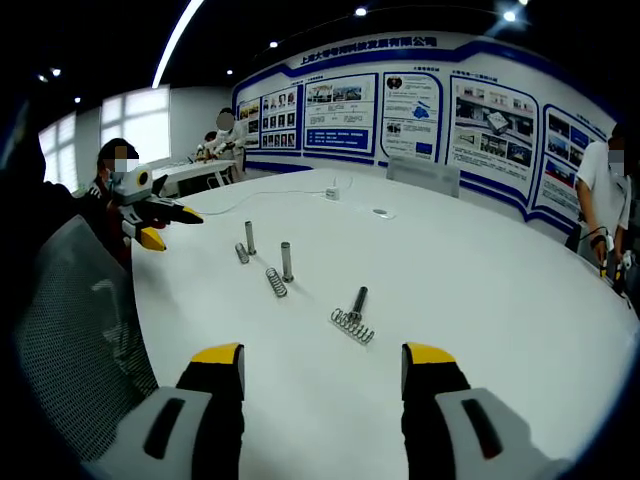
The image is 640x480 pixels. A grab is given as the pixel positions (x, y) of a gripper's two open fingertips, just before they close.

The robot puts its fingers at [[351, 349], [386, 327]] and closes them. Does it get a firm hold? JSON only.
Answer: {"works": false, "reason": "slips"}

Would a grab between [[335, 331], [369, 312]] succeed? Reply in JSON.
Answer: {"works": true}

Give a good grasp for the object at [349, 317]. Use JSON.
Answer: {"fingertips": [[337, 338], [371, 311]]}

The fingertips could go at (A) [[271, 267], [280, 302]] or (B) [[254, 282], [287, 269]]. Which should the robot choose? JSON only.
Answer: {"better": "A", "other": "blocked"}

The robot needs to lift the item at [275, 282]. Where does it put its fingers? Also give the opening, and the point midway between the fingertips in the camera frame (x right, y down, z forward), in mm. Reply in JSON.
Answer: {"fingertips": [[266, 267], [288, 302]], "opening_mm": 88, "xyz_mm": [-66, 51, 285]}

